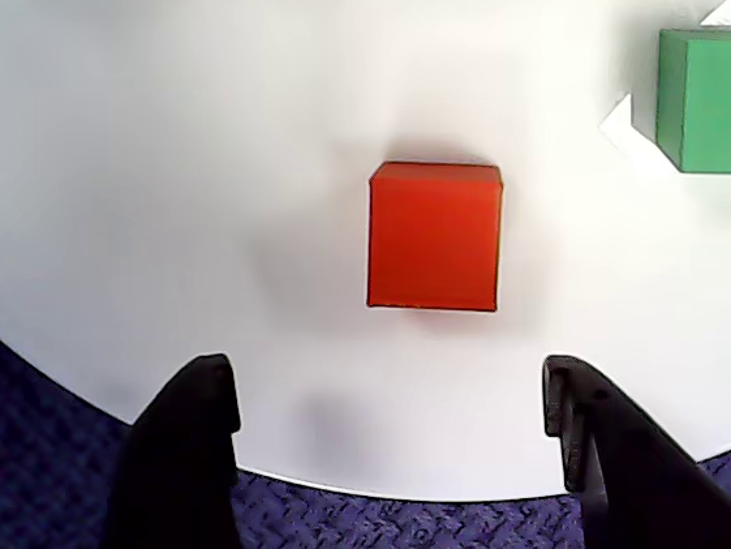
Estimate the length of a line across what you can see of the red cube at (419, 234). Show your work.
True size ~ 2.2 cm
Endpoints: (370, 233), (498, 238)
Size in pixels = sqrt((498 - 370)**2 + (238 - 233)**2) = 128 px
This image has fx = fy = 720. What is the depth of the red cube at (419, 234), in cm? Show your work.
Depth = focal length * true size / size in pixels = 720 * 2.2 / 128 = 12.4 cm
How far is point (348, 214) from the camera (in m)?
0.142
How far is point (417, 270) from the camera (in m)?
0.127
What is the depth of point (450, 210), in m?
0.126
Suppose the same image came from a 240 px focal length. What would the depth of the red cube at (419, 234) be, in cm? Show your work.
Depth = focal length * true size / size in pixels = 240 * 2.2 / 128 = 4.1 cm
